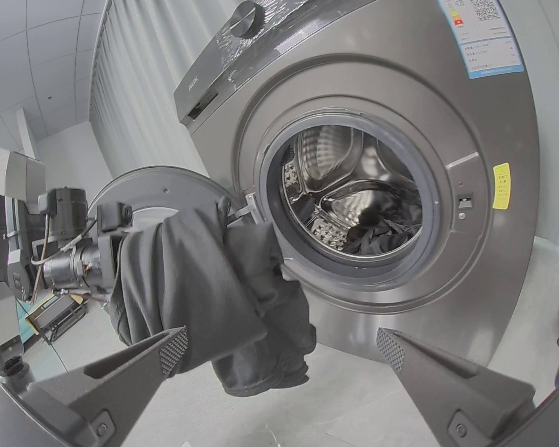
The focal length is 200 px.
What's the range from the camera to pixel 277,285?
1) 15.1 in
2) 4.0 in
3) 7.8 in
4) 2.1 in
3

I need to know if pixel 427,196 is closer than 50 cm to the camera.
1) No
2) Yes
2

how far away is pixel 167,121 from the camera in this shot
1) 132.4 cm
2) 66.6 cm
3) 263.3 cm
1

